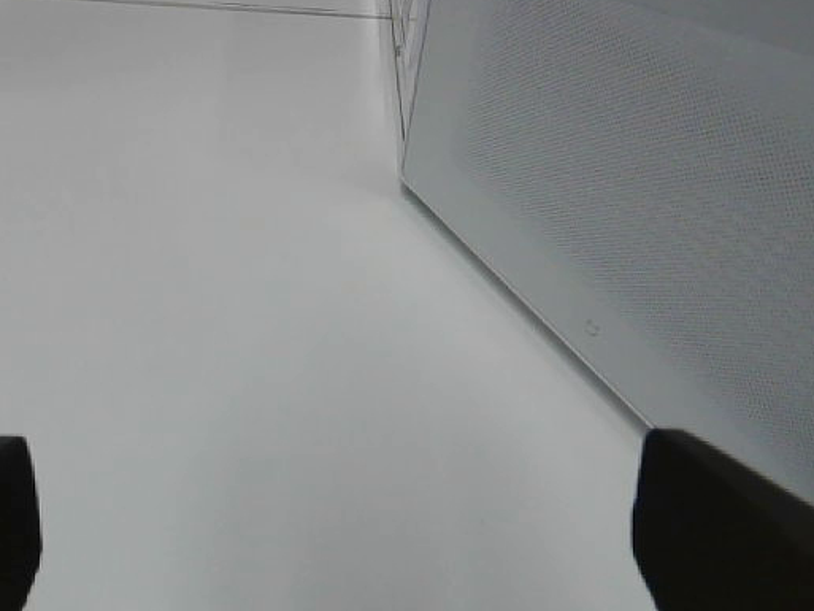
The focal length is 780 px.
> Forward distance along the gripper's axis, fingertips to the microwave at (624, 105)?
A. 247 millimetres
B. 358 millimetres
A. 247 millimetres
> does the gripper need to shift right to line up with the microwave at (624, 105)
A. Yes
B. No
A. Yes
